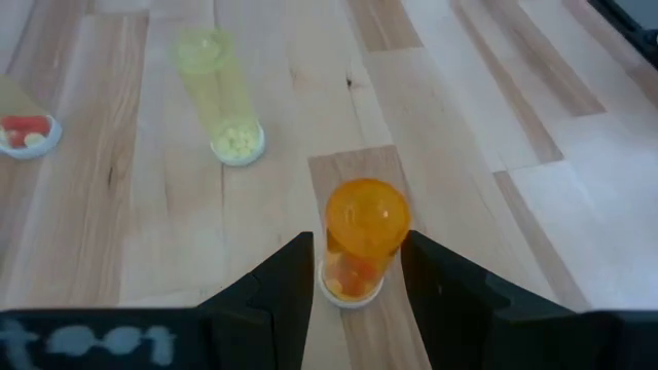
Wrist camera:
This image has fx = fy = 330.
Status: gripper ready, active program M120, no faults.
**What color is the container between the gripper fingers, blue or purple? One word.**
Orange

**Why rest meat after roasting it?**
Resting lets the juices settle so the meat stays moist when it is cut.

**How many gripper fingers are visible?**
There are two gripper fingers visible.

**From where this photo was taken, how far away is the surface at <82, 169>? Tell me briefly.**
0.164 metres from the camera.

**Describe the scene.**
A black two-fingered gripper reaches down around a translucent orange container with a white base on a light wooden surface. A translucent yellow-green container stands farther back, and another container with red and pale contents is partly visible at the left edge. A dark object shows in the top right corner.

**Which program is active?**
Program M120.

